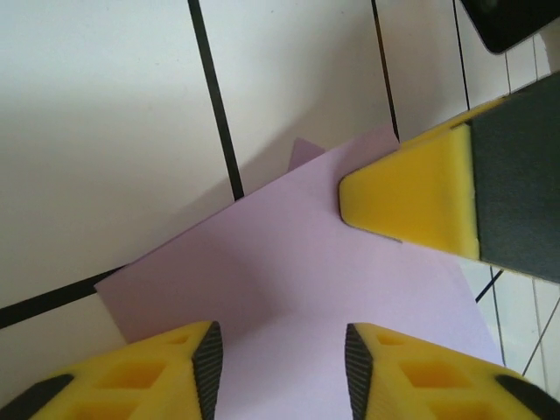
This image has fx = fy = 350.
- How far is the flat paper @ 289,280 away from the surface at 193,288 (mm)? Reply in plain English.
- Somewhere around 37 millimeters.
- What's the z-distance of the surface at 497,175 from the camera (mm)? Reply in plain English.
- Its depth is about 87 millimeters.
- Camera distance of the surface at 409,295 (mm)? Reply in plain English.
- I'd estimate 175 millimeters.
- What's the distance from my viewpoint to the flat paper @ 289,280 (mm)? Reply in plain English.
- Somewhere near 122 millimeters.
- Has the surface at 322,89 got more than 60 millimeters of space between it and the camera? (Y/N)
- Y
